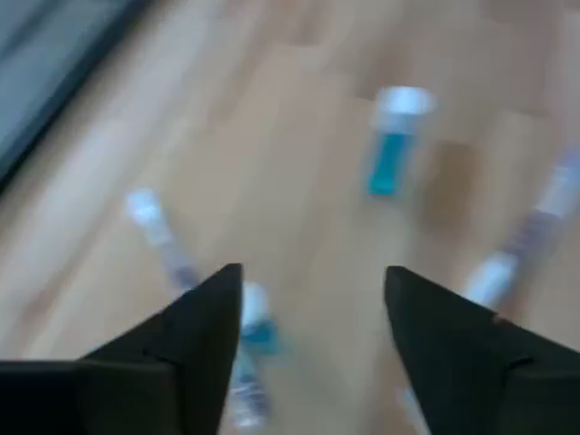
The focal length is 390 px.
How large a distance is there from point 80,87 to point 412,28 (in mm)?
326

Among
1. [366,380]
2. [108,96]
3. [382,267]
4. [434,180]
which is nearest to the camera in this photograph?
[366,380]

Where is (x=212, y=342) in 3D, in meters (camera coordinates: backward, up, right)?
(-0.074, -0.024, -0.015)

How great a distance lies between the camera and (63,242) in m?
0.304

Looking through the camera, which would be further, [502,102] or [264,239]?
[502,102]

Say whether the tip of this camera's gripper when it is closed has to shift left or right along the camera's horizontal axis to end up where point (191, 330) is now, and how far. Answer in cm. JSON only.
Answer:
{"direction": "left", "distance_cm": 2.5}

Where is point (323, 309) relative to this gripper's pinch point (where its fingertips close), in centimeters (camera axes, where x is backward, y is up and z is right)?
(-16.4, -4.5, 1.6)

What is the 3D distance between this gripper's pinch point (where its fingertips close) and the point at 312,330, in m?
0.169

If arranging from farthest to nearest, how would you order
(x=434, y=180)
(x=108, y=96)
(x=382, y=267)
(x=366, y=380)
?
(x=108, y=96), (x=434, y=180), (x=382, y=267), (x=366, y=380)

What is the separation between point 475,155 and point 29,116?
0.384 metres

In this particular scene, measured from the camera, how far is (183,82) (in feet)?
1.212

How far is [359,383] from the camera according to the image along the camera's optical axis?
25.3 cm

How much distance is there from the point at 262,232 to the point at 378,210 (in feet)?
0.299

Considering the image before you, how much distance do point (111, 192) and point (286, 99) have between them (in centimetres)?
17.2

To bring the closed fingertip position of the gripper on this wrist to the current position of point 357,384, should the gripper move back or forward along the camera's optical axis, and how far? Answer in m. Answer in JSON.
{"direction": "forward", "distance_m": 0.143}

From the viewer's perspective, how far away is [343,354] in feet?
0.856

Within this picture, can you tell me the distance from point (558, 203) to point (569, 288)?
66 millimetres

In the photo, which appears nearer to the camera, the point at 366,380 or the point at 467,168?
the point at 366,380

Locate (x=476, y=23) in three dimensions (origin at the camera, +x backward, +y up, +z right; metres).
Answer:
(-0.384, 0.189, 0.182)

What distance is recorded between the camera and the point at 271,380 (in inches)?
10.04

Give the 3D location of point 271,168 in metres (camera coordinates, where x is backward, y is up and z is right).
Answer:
(-0.325, 0.040, -0.016)

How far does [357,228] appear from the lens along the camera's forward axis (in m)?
0.299

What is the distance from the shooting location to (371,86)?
1.171 ft

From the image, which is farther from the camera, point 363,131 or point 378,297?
point 363,131

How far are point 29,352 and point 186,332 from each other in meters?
0.272

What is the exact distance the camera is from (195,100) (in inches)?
14.14

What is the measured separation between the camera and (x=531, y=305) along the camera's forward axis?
0.886 ft
